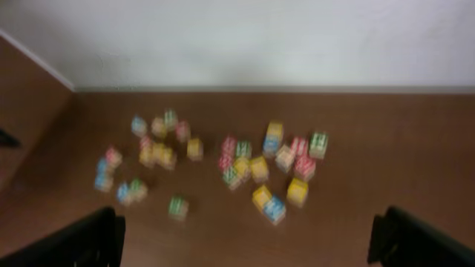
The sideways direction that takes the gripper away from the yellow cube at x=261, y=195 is left.
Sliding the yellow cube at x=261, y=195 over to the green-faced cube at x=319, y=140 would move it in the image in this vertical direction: up.
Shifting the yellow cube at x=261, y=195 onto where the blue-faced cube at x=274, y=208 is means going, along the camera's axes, 2 cm right, 2 cm down and 2 cm back.
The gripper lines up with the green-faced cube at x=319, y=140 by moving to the right.
